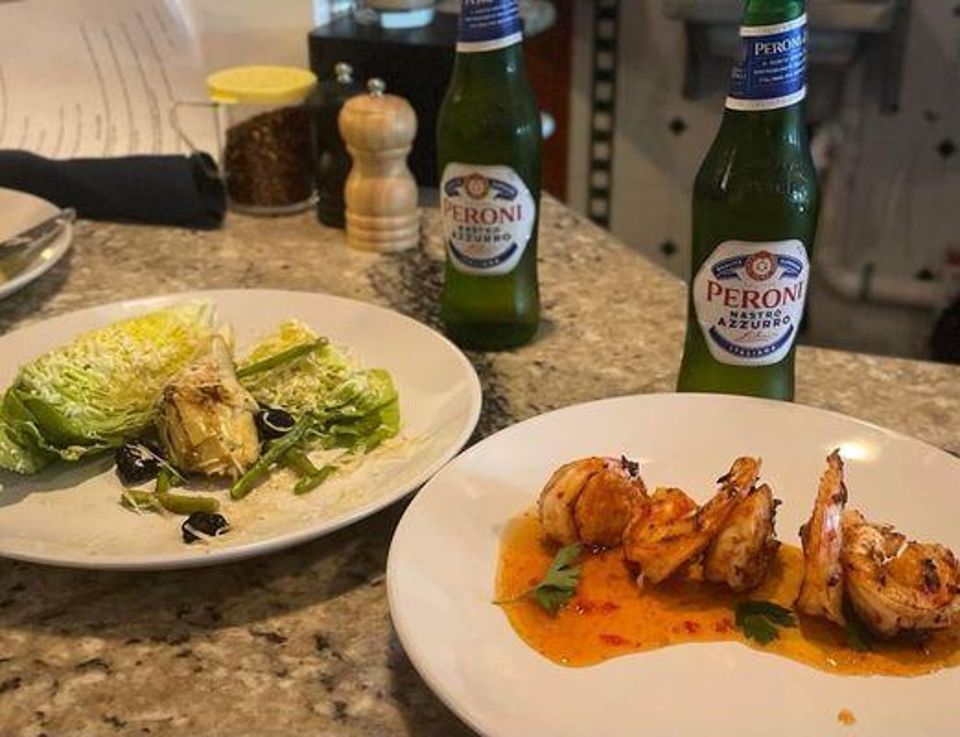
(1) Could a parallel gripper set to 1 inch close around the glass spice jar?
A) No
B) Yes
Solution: A
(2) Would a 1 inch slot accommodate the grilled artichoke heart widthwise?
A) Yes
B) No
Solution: B
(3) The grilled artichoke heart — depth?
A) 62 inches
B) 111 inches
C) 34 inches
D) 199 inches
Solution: C
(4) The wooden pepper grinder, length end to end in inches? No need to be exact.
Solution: 5 inches
